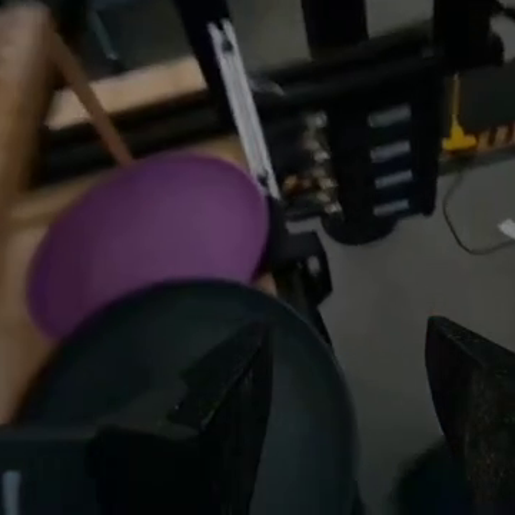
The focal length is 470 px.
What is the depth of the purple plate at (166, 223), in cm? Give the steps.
Actual size: about 20.2 cm
Opposite edges: (31, 270), (265, 200)
Apparent size = sqrt((265 - 31)^2 + (270 - 200)^2) = 244 px
Distance = focal length * actual size / apparent size = 470 * 20.2 / 244 = 38.9 cm
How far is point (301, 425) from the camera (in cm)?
26.1
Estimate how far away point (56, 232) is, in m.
0.399
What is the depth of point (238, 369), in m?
0.076
